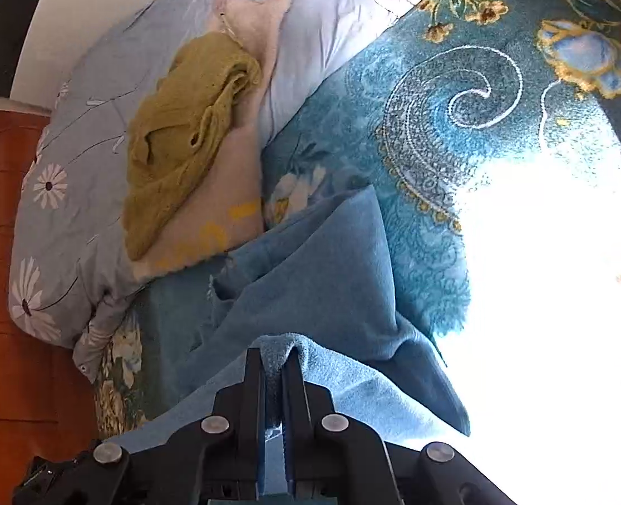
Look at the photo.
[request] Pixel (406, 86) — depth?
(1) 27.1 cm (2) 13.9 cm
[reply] (1) 27.1 cm
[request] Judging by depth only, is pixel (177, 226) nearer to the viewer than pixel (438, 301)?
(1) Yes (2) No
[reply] (2) No
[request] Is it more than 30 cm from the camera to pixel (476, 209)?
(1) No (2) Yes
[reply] (1) No
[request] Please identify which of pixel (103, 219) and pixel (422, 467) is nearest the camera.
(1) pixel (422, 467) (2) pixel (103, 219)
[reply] (1) pixel (422, 467)
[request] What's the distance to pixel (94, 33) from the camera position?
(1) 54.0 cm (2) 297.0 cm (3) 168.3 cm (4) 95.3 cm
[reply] (4) 95.3 cm
